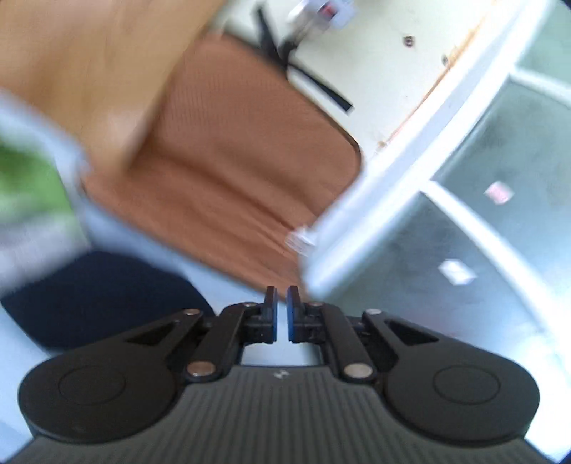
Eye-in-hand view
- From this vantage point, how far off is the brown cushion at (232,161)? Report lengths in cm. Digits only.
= 30.5
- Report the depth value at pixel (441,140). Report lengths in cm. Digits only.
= 34.8
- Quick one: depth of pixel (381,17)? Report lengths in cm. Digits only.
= 24.1
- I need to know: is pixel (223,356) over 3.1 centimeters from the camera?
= Yes
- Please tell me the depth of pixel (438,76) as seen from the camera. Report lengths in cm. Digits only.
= 29.8
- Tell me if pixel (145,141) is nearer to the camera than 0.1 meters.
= No
